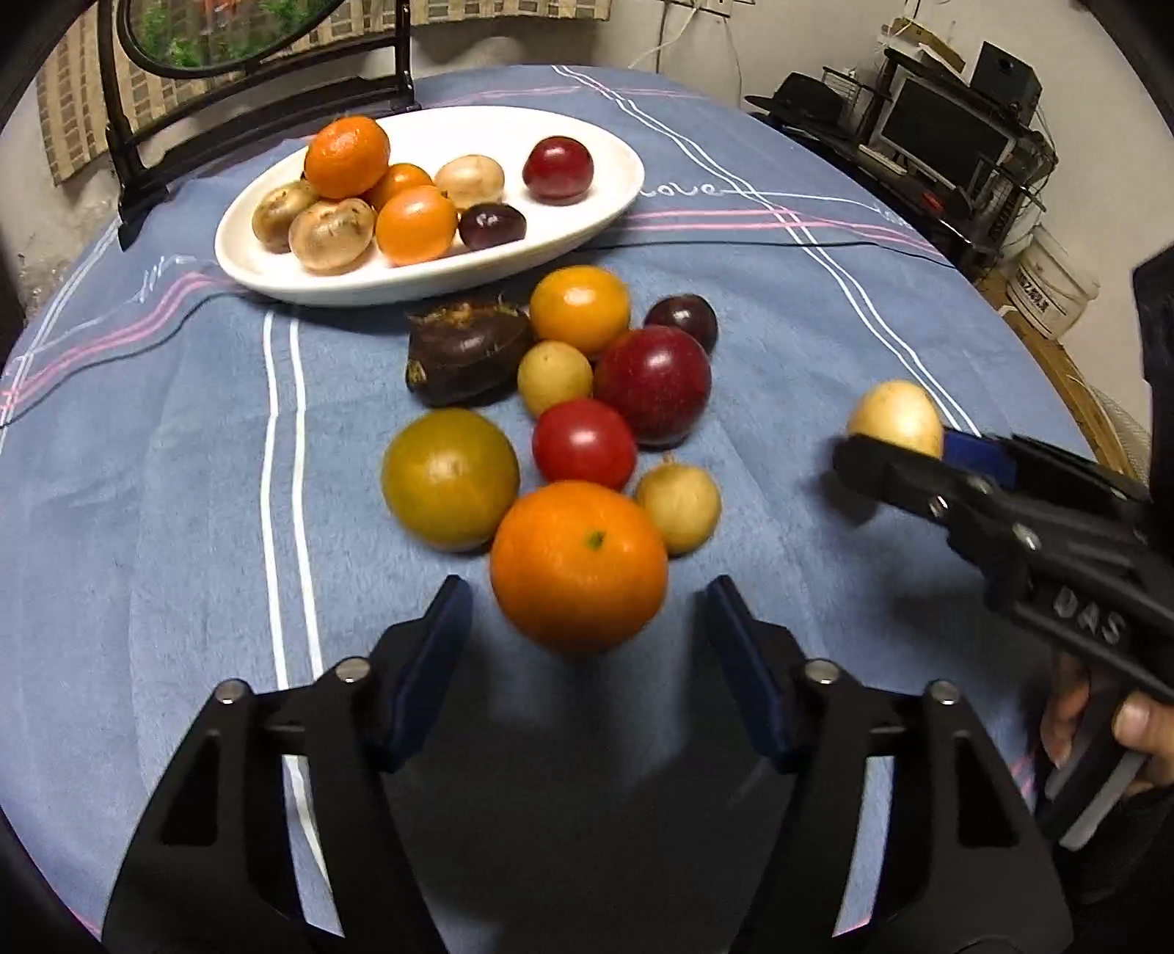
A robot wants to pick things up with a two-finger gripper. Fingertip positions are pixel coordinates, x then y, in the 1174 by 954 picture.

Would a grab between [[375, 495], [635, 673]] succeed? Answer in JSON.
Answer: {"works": true}

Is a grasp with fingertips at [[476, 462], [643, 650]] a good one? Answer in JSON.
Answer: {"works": false, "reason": "finger_hits_object"}

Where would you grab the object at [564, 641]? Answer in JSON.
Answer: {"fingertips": [[453, 644], [572, 466]]}

